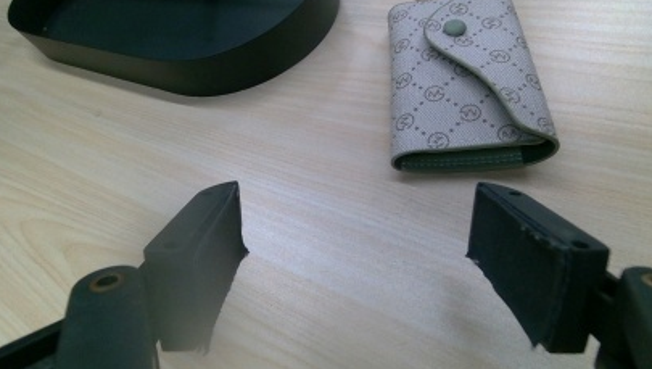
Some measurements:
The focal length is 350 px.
Looking at this photo, what's the depth of the grey patterned key pouch near [466, 78], in millimeters? Answer in JSON.
=> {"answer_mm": 152}
depth of point [63, 65]
(Unit: millimeters) Answer in JSON.
=> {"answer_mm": 278}
Range to point [132, 21], in millimeters? Answer in JSON.
=> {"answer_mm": 286}
